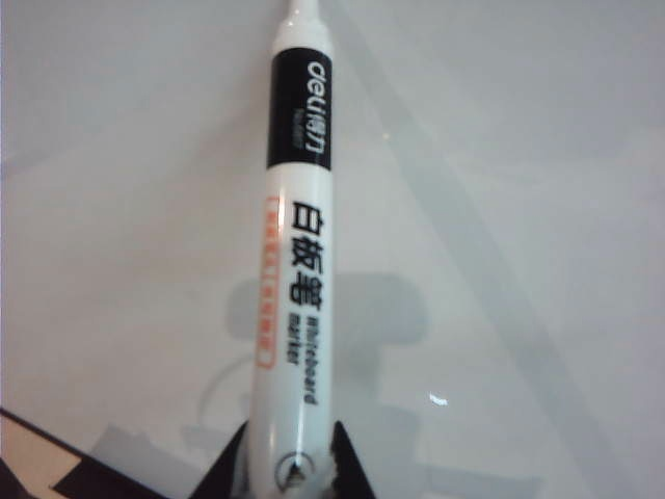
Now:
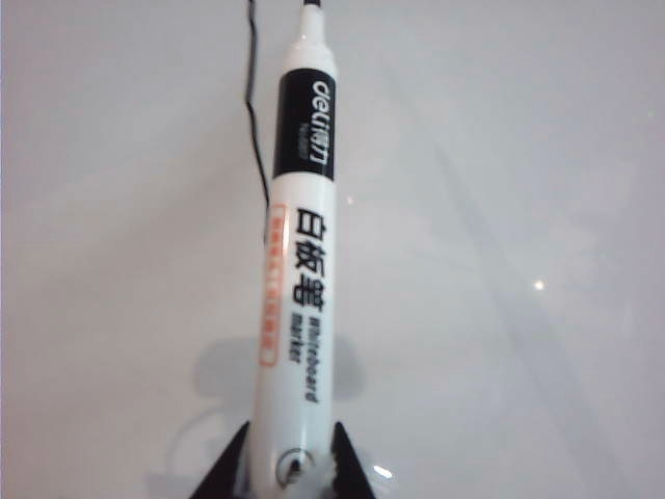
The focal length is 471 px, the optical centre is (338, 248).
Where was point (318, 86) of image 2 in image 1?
moved
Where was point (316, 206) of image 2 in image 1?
moved
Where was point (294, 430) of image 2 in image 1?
moved
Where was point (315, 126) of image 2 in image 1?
moved
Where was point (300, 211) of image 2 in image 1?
moved
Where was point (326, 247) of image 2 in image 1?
moved
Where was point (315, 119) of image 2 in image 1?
moved
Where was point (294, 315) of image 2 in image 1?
moved
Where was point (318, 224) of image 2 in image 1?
moved
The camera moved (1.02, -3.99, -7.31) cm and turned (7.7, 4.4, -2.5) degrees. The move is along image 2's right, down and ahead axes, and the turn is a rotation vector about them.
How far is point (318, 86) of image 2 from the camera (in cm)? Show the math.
Same point in image 1: it moved, so can't triangulate
Depth by eye ≈ 10.9 cm
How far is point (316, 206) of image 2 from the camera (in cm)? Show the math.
Same point in image 1: it moved, so can't triangulate
Depth by eye ≈ 10.0 cm
